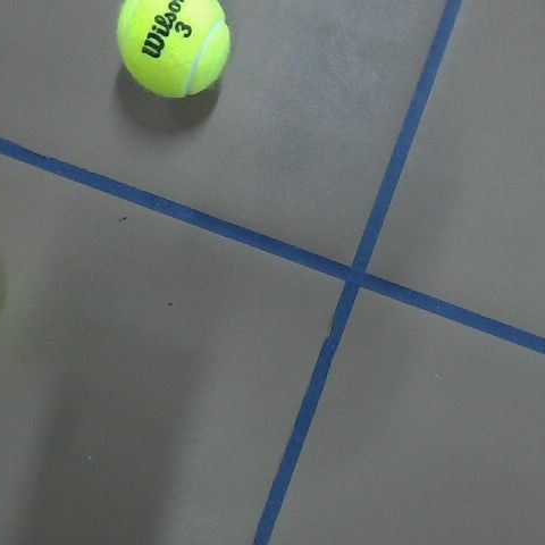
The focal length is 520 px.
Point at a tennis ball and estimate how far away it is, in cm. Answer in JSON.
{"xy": [173, 40], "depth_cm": 29.7}
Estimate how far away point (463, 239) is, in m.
0.35
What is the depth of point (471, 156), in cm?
35.7
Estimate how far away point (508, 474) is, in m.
0.35
